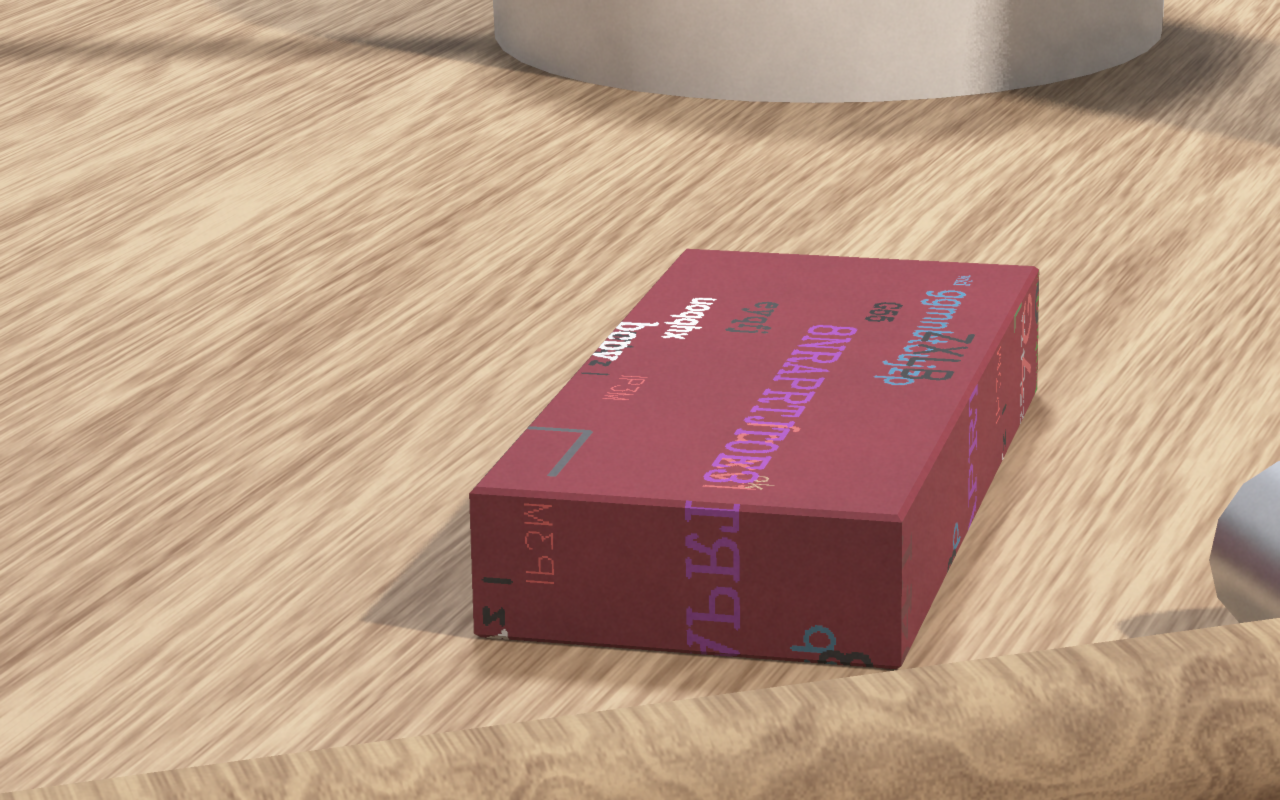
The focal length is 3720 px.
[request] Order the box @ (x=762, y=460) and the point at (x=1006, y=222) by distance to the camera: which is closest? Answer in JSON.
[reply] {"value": "box @ (x=762, y=460)"}
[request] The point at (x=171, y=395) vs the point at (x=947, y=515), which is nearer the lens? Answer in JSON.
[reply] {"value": "point at (x=947, y=515)"}
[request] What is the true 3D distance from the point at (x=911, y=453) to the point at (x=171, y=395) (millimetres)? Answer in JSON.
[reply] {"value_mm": 162}
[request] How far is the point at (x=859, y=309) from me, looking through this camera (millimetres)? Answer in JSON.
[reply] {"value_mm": 606}
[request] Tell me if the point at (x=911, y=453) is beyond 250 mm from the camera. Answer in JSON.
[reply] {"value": true}
